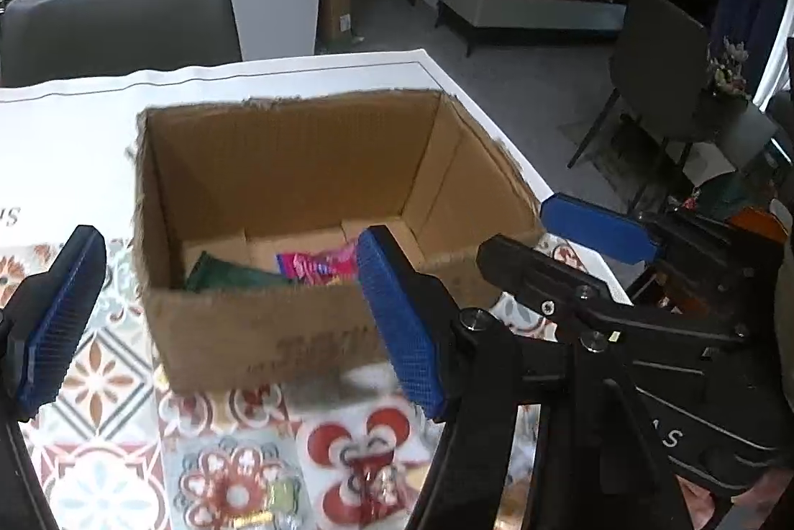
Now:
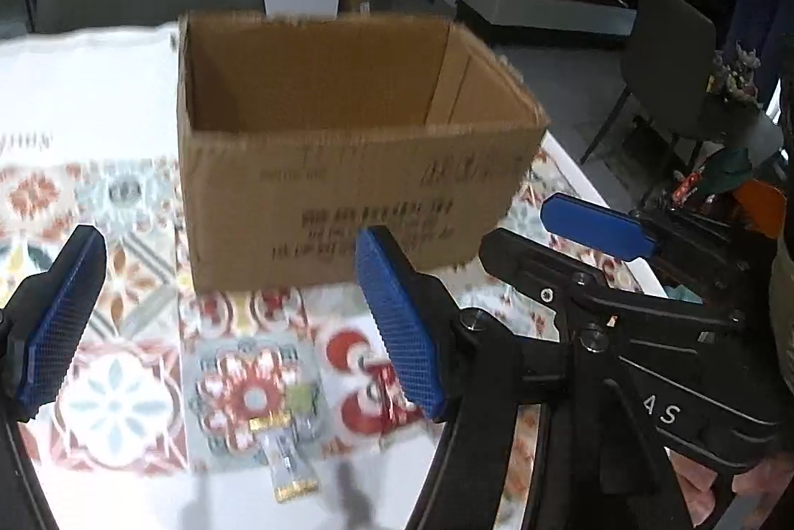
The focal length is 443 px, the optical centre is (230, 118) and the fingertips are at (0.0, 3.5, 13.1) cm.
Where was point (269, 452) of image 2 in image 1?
out of view
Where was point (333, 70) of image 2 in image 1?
[311, 152]
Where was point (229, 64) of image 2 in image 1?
[196, 156]
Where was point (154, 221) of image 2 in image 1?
[128, 311]
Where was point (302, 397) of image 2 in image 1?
[283, 495]
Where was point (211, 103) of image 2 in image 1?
[179, 191]
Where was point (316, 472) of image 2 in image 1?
out of view
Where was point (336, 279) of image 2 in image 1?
[317, 373]
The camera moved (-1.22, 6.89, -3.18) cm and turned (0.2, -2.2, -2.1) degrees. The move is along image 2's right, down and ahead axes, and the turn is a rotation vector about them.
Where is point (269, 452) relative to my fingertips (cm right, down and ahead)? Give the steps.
Match in image 1: out of view, so can't triangulate
Depth ≈ 20.8 cm
Right of the camera ≈ 2.3 cm
Down from the camera ≈ 19.9 cm
Offset = (right, down, depth) - fingertips = (2.3, 19.9, 20.8) - (0.0, 3.5, 13.1) = (2.3, 16.4, 7.7) cm
Would closing now pinch that exact spot? no
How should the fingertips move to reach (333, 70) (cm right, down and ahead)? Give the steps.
Match in image 1: (311, 152)
Lens distortion: small
Corrected for the turn = (311, 152) rotated by (-0.2, 2.2, 2.1) degrees = (327, 157)
Disparity in y = 157 - 70 = 87 px
Pixels from centre = 157 - 118 = 39 px
Depth = (focal length * move down - pixels from centre * move ahead) / disparity = (443 * 6.89 - 39 * (-3.18)) / 87 = (3052.27 - (-124.02)) / 87 = 3176.29 / 87 = 36.5 cm
Right of the camera = (x - centre x) * depth / focal length = (333 - 230) * 36.5 / 443 = 8.5 cm
Down from the camera = (y - centre y) * depth / focal length = (70 - 118) * 36.5 / 443 = -4.0 cm
Offset = (right, down, depth) - fingertips = (8.5, -4.0, 36.5) - (0.0, 3.5, 13.1) = (8.5, -7.5, 23.4) cm
Would closing now pinch that exact spot? no
